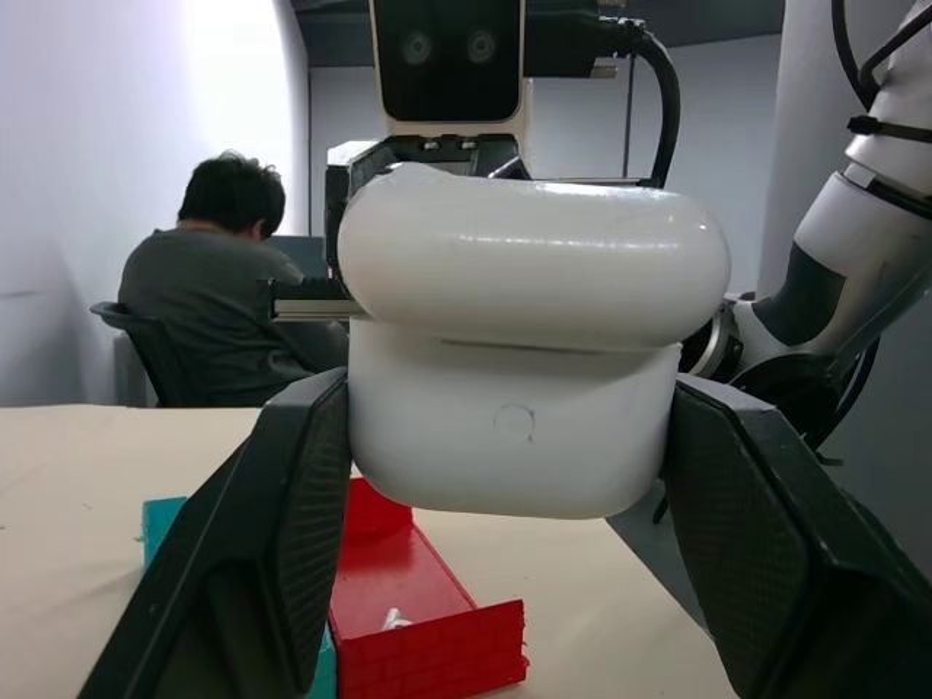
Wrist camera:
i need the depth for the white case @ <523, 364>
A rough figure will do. The range from the camera to the white case @ <523, 364> is 3 in.
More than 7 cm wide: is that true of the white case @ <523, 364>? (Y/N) N
